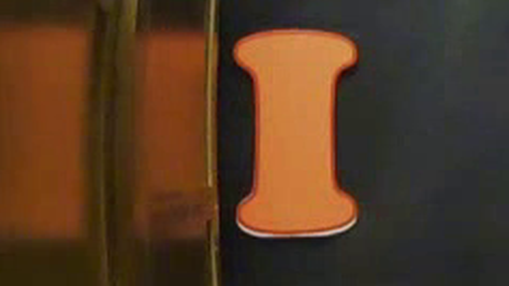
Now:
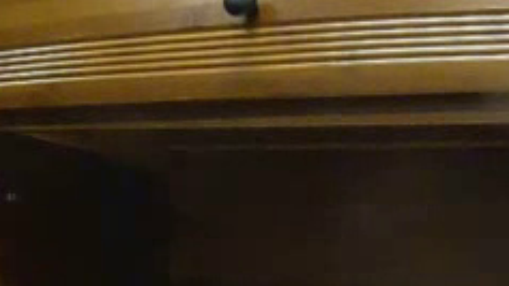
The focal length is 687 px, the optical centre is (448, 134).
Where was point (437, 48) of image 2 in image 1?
out of view
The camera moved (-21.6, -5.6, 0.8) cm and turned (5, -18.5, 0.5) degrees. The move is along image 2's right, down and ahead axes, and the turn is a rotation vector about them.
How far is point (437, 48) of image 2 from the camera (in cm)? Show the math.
Match in image 1: out of view, so can't triangulate
Estimated depth ~ 45.5 cm
